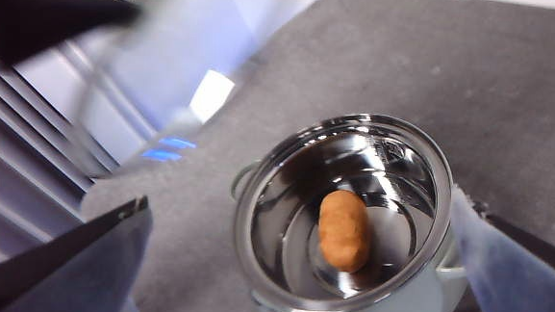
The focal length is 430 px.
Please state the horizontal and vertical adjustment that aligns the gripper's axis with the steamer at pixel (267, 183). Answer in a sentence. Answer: The in-plane displacement from the gripper axis to the steamer at pixel (267, 183) amounts to 4.3 cm to the left and 17.9 cm down.
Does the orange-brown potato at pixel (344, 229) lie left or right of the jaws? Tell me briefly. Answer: Right, judging by the image.
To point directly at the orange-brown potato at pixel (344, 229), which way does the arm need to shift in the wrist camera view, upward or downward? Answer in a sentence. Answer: It has to go down to point at the orange-brown potato at pixel (344, 229).
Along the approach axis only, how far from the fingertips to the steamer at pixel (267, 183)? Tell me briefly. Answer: Roughly 33.7 cm.
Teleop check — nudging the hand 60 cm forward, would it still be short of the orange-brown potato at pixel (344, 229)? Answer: no
